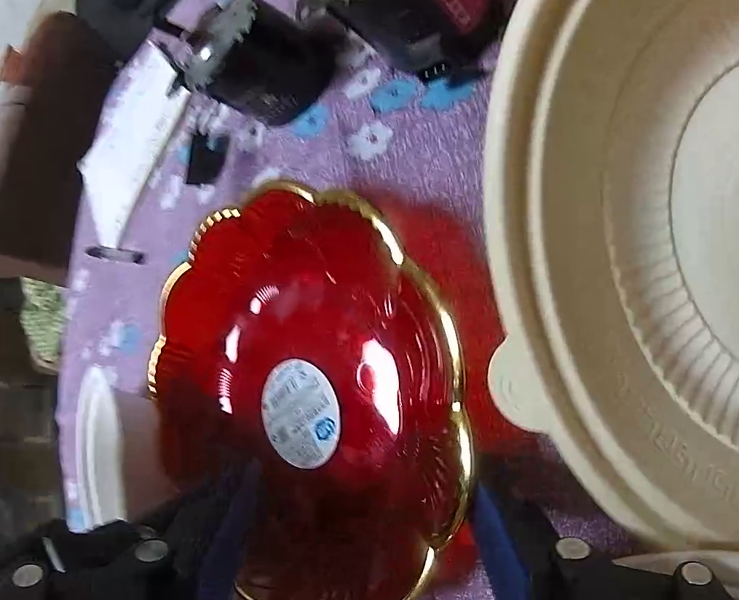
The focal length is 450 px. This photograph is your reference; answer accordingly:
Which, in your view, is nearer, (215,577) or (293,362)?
(215,577)

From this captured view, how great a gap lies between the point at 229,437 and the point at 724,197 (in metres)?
0.208

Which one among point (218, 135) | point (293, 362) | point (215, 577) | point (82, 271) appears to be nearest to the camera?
point (215, 577)

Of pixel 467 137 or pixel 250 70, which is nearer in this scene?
pixel 467 137

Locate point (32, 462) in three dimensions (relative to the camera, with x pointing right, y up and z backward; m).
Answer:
(-2.334, -1.054, -2.293)

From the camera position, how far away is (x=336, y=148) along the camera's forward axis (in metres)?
0.188

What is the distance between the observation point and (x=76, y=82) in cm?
115.4

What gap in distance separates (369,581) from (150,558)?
0.085 m

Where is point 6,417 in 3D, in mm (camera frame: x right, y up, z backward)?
(-2478, -726, -2237)

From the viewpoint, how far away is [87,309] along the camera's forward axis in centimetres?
36.3

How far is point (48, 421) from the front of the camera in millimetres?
2488

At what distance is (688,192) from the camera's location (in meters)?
0.096

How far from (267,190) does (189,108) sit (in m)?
0.198

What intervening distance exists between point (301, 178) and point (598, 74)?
0.145 metres

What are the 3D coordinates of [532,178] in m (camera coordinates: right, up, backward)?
(0.032, 0.025, -0.083)

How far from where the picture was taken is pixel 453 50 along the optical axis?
14.5 centimetres

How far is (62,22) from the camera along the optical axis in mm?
1122

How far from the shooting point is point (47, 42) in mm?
1074

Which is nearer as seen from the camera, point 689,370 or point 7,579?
point 7,579

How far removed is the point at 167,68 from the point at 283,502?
1.190 ft

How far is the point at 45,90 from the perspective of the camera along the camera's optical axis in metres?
1.059

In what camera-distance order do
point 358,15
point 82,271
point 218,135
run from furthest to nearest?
point 82,271
point 218,135
point 358,15

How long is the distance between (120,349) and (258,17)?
9.97 inches
